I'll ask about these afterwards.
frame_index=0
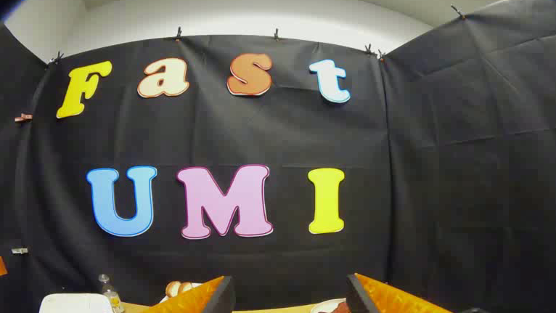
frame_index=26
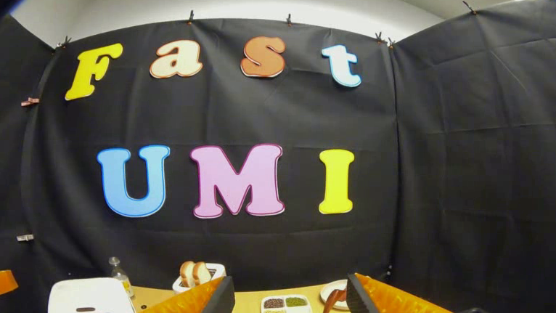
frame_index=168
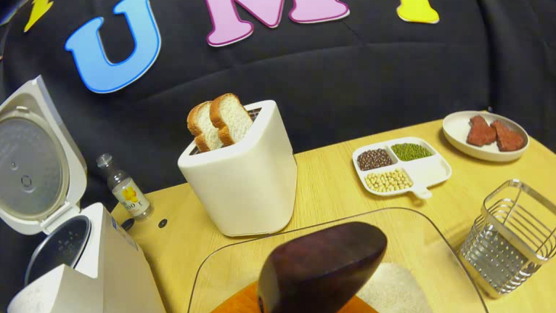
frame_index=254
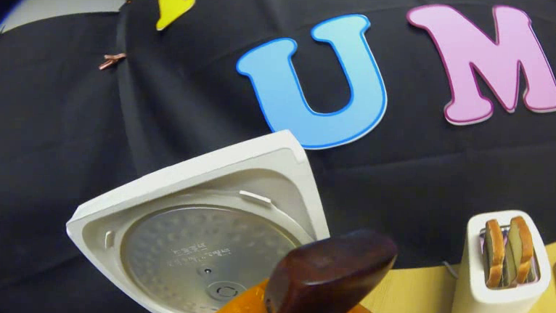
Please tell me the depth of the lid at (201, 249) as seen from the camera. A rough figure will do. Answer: 0.17 meters
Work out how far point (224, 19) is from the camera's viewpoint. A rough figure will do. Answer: 0.48 meters
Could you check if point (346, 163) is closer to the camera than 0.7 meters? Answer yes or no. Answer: yes
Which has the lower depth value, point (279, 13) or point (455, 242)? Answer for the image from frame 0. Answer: point (455, 242)
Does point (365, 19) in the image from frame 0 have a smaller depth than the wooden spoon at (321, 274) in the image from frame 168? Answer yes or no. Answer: no
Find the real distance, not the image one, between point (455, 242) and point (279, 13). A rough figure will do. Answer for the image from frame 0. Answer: 1.59 meters
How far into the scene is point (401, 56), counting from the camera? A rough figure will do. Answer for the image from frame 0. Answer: 1.06 meters
